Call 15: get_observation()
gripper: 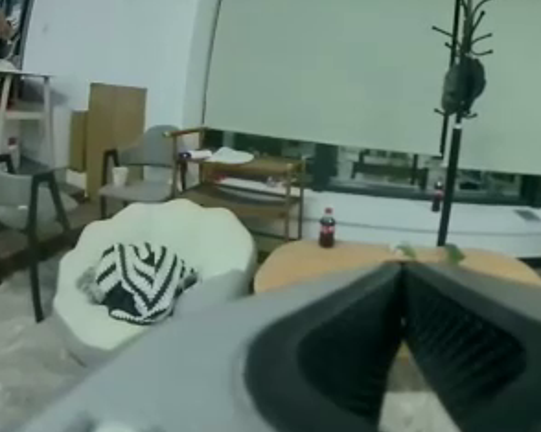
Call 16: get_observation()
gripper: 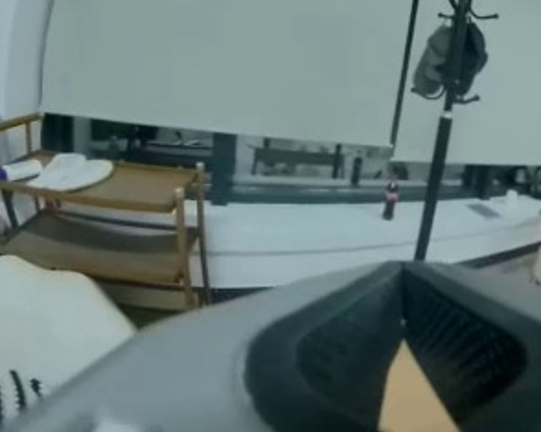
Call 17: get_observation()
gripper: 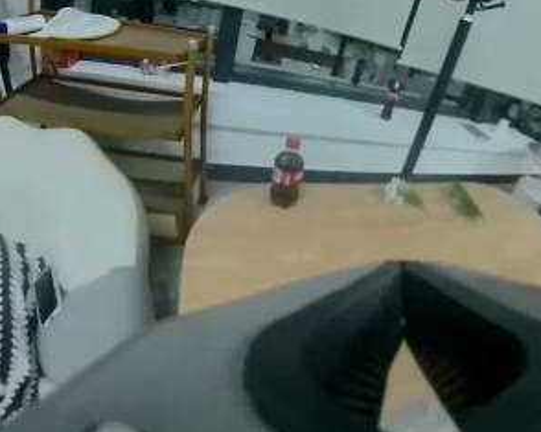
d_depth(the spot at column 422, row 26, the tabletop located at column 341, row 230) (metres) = 0.4
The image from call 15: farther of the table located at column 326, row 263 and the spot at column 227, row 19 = spot at column 227, row 19
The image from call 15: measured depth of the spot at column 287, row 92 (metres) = 1.7
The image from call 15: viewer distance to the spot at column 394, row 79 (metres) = 1.5
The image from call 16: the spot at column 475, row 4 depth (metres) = 0.9
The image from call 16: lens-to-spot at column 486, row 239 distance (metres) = 1.3
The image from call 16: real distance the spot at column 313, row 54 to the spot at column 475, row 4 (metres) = 1.0
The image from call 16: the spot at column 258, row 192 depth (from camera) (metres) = 1.5
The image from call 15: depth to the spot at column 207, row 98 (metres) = 2.0
